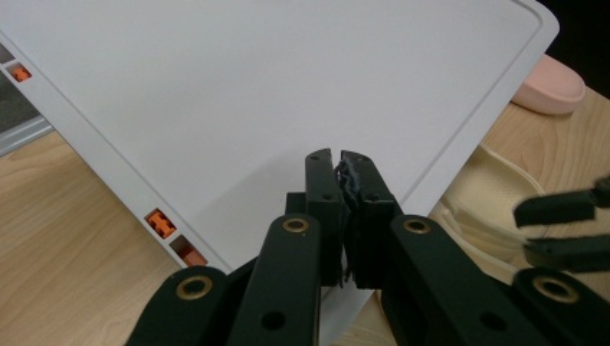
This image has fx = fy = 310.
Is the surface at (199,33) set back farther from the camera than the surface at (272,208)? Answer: yes
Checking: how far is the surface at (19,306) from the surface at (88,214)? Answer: around 7.6 centimetres
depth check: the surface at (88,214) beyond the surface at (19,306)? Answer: yes
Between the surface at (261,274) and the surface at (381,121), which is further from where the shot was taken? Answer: the surface at (381,121)
